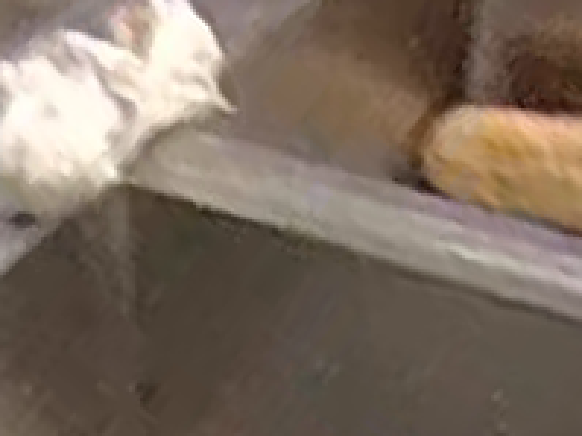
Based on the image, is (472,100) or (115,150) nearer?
(115,150)

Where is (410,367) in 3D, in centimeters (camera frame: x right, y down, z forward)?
(5.3, 6.6, 83.8)

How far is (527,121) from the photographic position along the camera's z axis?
1255 mm

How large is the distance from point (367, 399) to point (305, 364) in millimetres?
32

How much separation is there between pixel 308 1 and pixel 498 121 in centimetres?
20.5

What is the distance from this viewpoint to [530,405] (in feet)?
2.675

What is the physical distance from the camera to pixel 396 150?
1.210m

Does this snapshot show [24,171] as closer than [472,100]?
Yes

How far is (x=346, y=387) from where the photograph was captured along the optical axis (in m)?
0.861

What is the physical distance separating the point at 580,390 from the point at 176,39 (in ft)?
0.832

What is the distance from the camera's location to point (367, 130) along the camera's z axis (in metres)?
1.200

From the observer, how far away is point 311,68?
1177 millimetres

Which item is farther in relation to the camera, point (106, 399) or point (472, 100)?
point (472, 100)

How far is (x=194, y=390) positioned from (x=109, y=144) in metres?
0.124

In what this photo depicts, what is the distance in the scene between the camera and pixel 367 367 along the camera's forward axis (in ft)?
2.783

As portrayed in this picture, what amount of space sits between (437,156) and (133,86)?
0.407 m

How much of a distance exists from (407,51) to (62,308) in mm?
370

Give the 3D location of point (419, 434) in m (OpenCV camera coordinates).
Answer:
(0.058, 0.098, 0.859)

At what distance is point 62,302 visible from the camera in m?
0.883

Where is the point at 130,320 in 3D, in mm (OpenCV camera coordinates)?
(-74, 47, 879)

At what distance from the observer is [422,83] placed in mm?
1187
